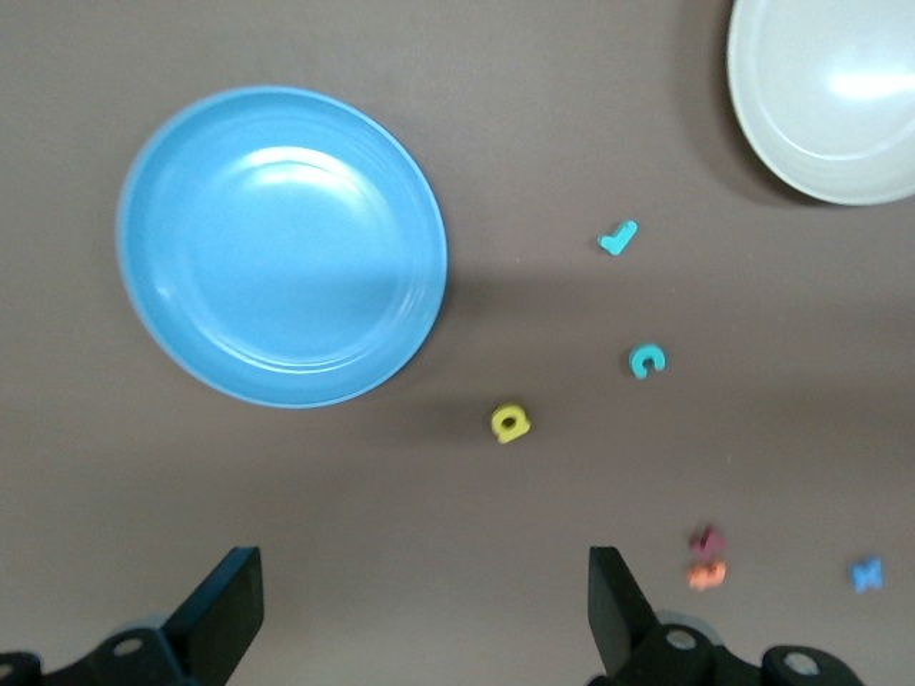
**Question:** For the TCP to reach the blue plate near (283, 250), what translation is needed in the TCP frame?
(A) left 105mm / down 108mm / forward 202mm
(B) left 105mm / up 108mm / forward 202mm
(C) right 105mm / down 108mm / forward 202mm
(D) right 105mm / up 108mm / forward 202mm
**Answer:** B

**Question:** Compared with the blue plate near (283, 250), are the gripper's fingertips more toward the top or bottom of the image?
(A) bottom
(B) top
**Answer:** A

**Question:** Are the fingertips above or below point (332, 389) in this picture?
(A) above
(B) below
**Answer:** B

